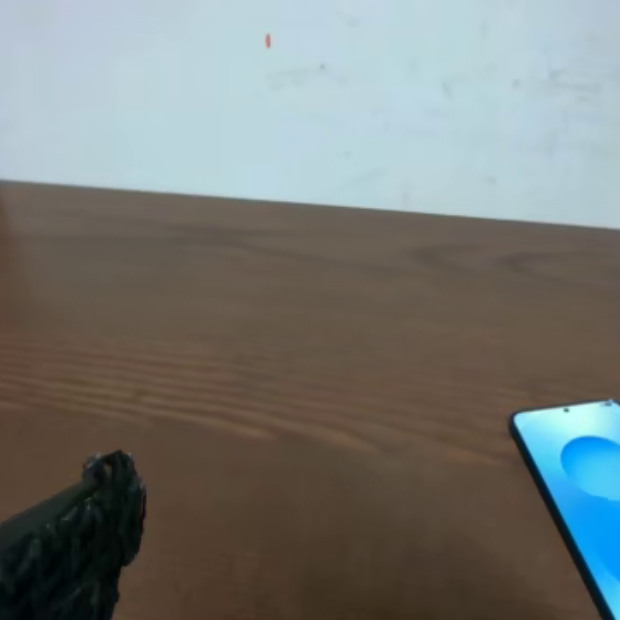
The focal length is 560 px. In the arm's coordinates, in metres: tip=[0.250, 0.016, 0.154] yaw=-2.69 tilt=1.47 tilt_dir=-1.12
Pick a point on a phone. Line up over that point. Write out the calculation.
Phone: at (591, 457)
Spot straight below the gripper: below the image
Offset right in the image ≈ 0.118 m
Offset up in the image ≈ 0.162 m
Image right, in the arm's axes = (cos(yaw), sin(yaw)) = (cos(-2.69), sin(-2.69)) = (-0.900, -0.436)
Image up, in the arm's axes = (-sin(yaw), cos(yaw)) = (0.436, -0.900)
Move = offset right × image right + offset up × image up = 0.118 × (-0.900, -0.436) + 0.162 × (0.436, -0.900) = (-0.036, -0.197) m
Target = tip + move = (0.250, 0.016) + (-0.036, -0.197) = (0.214, -0.181) m
Distance to move = √((-0.036)² + (-0.197)²) = 0.200 m
Lined up before moving (within 0.02 m)? 0.200 ≥ 0.02, so no
